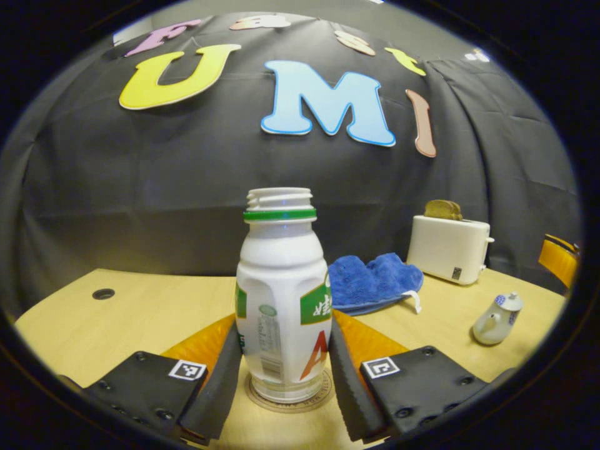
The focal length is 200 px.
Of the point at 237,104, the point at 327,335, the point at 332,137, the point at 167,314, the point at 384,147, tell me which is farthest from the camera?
the point at 384,147

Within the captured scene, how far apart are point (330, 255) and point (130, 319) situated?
477 mm

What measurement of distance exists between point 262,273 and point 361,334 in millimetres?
75

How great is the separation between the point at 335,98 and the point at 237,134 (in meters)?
0.30

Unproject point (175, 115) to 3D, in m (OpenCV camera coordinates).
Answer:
(-0.281, -0.297, 0.335)

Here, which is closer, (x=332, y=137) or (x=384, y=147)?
(x=332, y=137)

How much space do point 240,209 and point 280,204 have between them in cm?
34.7

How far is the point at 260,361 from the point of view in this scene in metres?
0.10

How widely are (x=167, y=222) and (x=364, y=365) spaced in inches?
18.16

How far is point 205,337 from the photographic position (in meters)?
0.09

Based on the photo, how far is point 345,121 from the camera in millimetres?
459

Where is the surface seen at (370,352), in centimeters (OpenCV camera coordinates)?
(3.9, 7.4, 8.0)

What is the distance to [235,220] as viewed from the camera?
42.3 centimetres

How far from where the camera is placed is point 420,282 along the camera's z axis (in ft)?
1.22

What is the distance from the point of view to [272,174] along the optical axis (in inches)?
16.80

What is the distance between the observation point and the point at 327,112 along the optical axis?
0.44 metres

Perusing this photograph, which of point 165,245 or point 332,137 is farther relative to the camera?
point 332,137

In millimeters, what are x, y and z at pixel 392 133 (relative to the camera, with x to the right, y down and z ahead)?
(292, -318, 511)

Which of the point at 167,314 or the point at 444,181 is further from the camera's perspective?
the point at 444,181

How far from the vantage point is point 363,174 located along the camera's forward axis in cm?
49.9

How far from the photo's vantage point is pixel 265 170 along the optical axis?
42.2 centimetres

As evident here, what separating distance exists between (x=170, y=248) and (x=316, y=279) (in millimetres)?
430

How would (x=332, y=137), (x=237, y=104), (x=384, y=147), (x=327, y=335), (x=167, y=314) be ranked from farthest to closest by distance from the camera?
(x=384, y=147) → (x=332, y=137) → (x=237, y=104) → (x=167, y=314) → (x=327, y=335)
